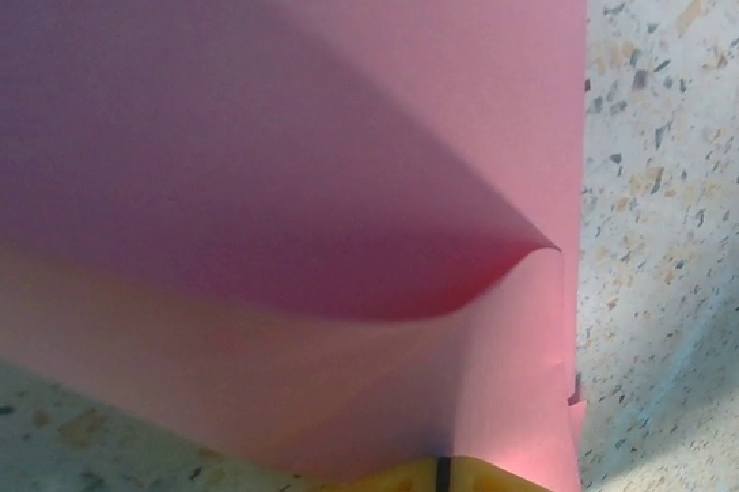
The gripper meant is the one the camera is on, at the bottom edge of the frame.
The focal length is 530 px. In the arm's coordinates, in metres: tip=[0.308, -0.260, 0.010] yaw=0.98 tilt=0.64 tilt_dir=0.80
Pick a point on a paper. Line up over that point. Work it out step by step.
Paper: at (291, 181)
Spot straight below the gripper: (435, 475)
Error right in the image ≈ -0.018 m
Error up in the image ≈ 0.060 m
Image right, in the arm's axes = (cos(yaw), sin(yaw)) = (cos(0.98), sin(0.98)) = (0.557, 0.830)
Image up, in the arm's axes = (-sin(yaw), cos(yaw)) = (-0.830, 0.557)
Move = error right × image right + error up × image up = -0.018 × (0.557, 0.830) + 0.060 × (-0.830, 0.557) = (-0.060, 0.018) m
Target = tip + move = (0.308, -0.260) + (-0.060, 0.018) = (0.248, -0.242) m
Length of the move = √((-0.060)² + 0.018²) = 0.063 m
Lined up before the move (within 0.02 m)? 0.063 ≥ 0.02, so no
